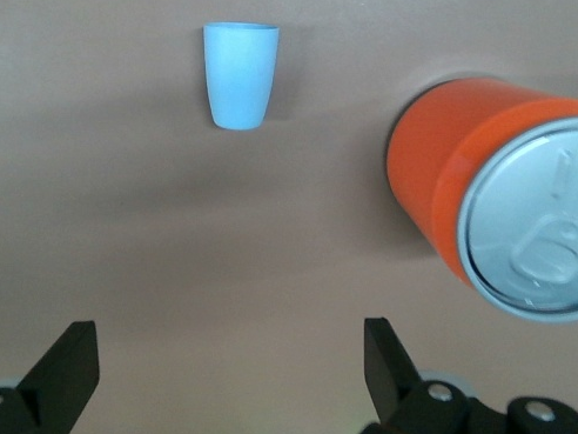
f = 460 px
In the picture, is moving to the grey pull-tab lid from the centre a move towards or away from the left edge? Away from
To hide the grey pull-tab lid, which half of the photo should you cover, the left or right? Right
